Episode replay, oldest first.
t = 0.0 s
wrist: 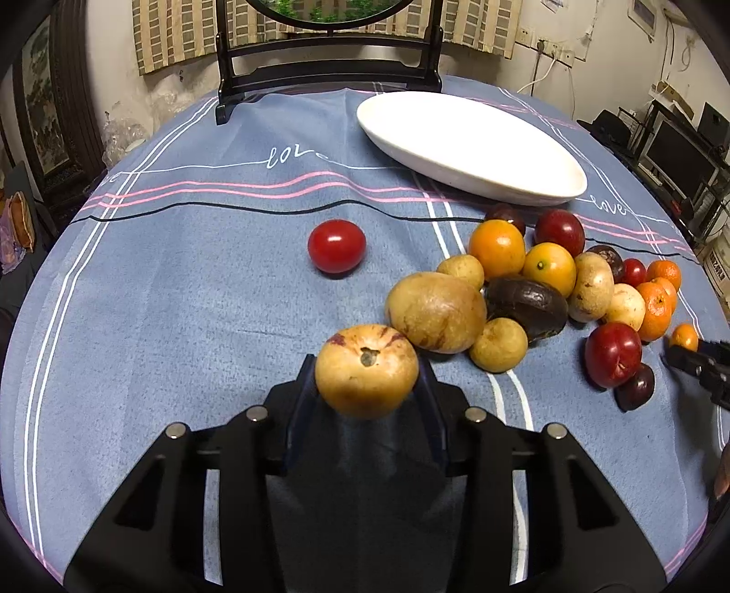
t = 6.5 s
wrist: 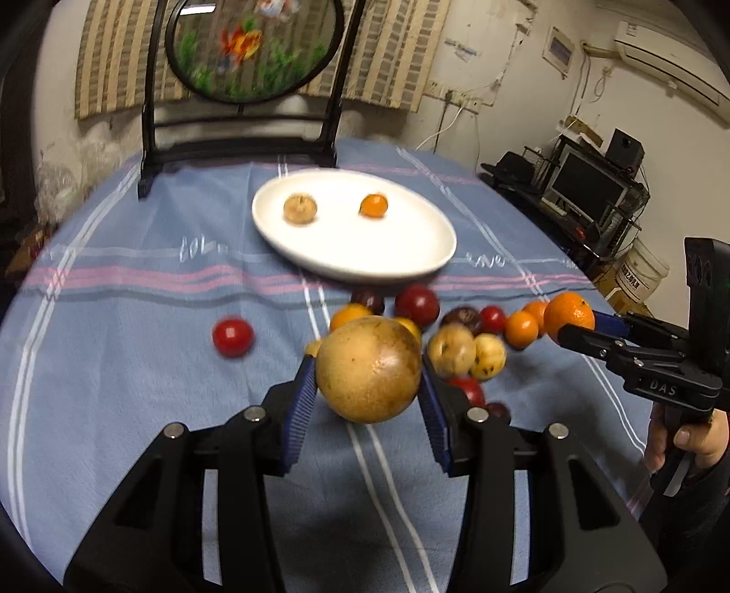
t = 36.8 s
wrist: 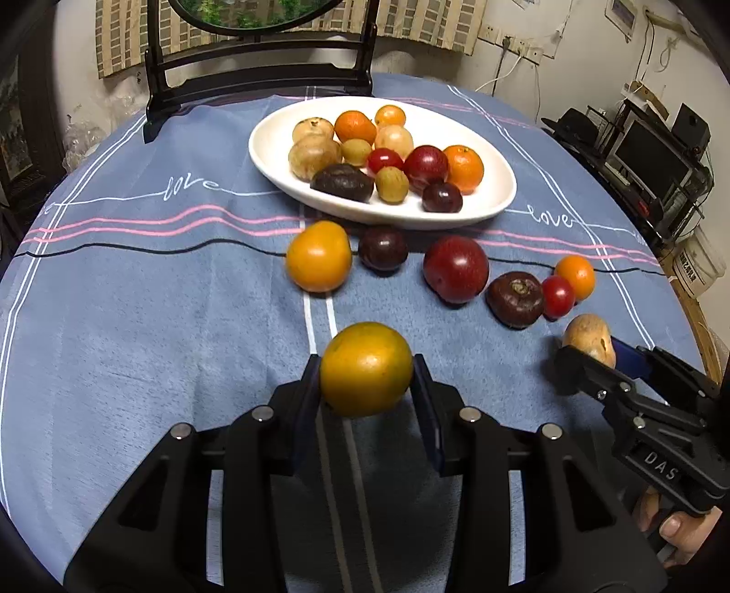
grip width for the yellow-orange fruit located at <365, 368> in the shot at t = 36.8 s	0.036 m
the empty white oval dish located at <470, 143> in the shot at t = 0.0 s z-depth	0.271 m
